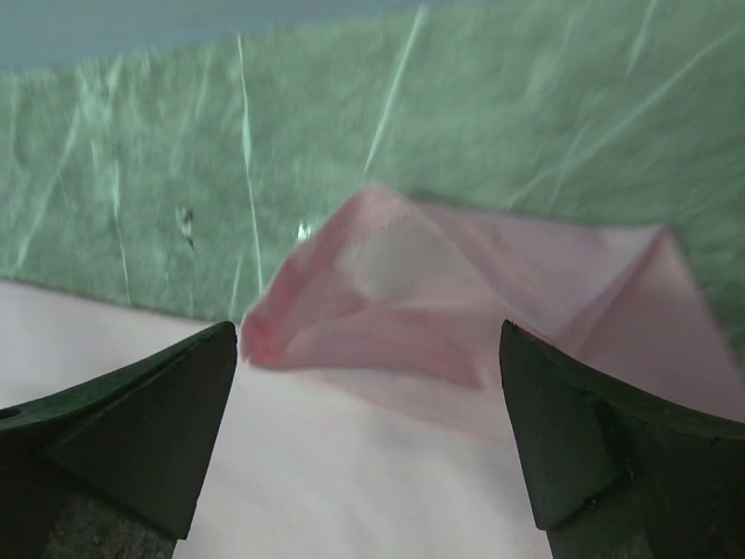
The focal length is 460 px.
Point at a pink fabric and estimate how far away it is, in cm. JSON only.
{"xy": [404, 288], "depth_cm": 18.6}
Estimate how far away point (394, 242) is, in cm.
18.6
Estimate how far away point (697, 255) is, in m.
0.142
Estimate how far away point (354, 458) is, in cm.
20.3
